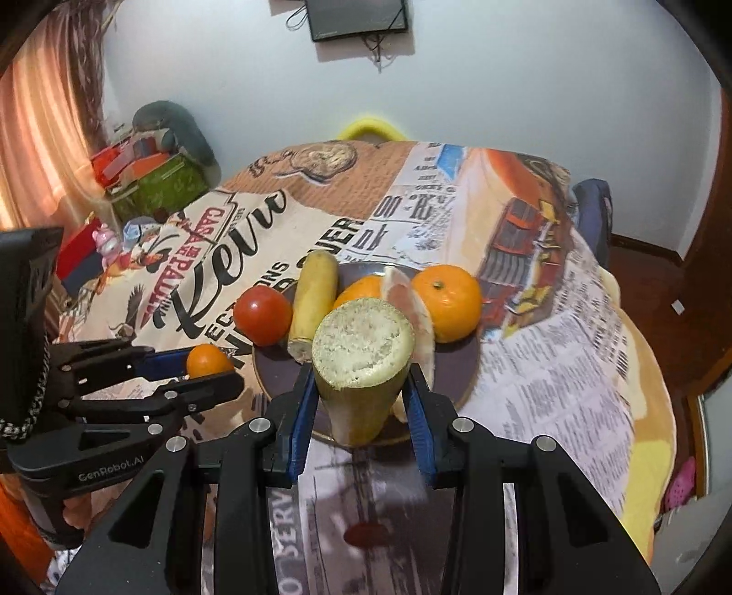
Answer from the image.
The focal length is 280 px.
**Question:** Nearer to camera: the spot at 336,166, or the green box at 155,183?
**Answer:** The spot at 336,166

**Question:** Find the distance between the spot at 287,313 and the camera. Don't use digits.
**Answer:** Twenty-two centimetres

**Question:** The spot at 161,365 nearer to the lens than the spot at 198,143? (Y/N)
**Answer:** Y

